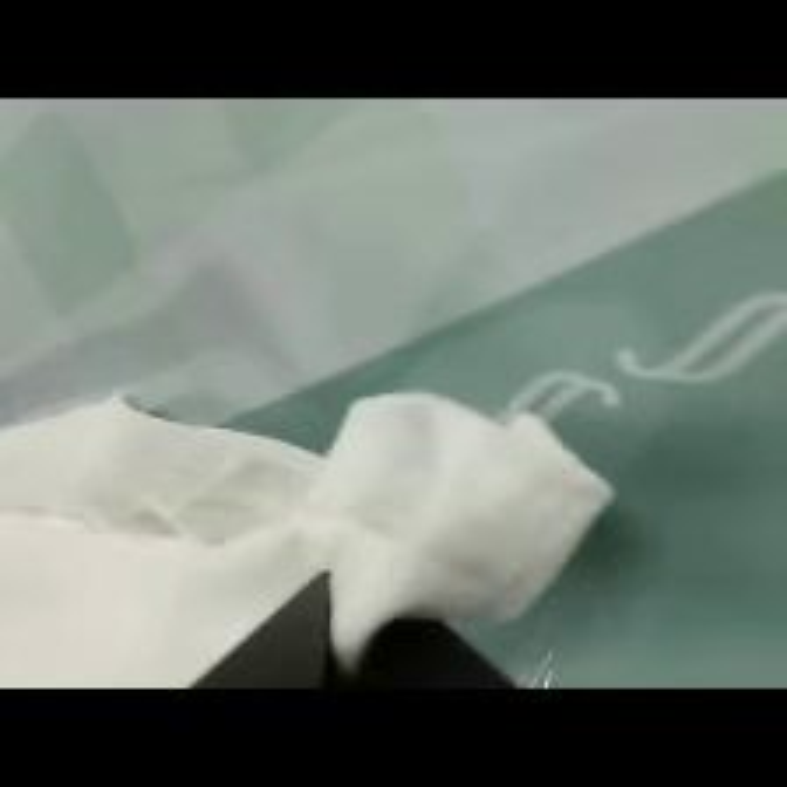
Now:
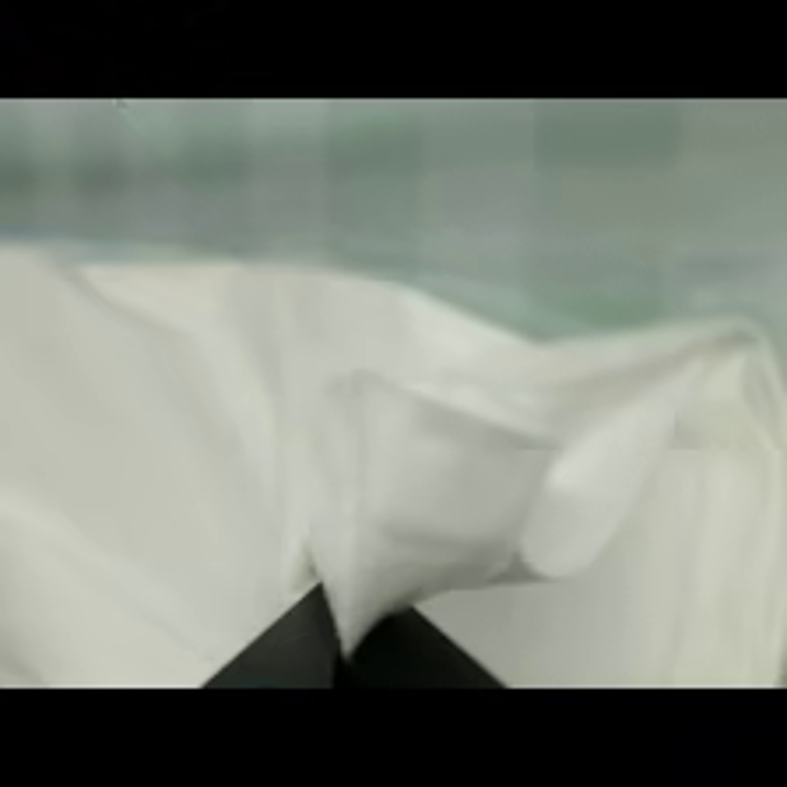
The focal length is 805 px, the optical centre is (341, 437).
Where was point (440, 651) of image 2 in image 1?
on the gripper
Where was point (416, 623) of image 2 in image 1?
on the gripper
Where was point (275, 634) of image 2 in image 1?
on the gripper
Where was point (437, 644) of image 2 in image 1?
on the gripper
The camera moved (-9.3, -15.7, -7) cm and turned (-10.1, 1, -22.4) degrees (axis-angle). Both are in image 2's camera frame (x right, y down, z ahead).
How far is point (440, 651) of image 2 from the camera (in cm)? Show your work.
Match in image 1: it moves with the camera, so can't triangulate
Estimated depth ≈ 14.6 cm
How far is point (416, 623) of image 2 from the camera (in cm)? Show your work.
Match in image 1: it moves with the camera, so can't triangulate
Estimated depth ≈ 16.0 cm
